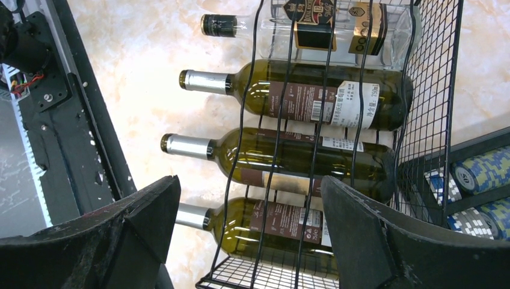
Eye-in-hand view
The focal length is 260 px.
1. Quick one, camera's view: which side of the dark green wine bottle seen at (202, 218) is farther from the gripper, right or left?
left
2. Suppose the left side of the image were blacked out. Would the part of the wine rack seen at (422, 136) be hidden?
no
